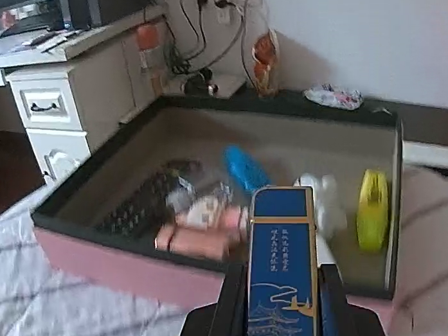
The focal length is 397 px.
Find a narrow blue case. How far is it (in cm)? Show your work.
Position in the image: (282, 309)
Edges: (247, 314), (319, 314)
Apparent size = 319 - 247 = 72 px
True size ≈ 1.8 cm
Distance from the camera = focal length * true size / apparent size = 397 * 1.8 / 72 = 9.9 cm
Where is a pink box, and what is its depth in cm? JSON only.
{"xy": [185, 284], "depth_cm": 24.9}
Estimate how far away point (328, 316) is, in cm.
9.0
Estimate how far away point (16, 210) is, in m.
0.359
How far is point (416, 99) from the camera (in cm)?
125.7
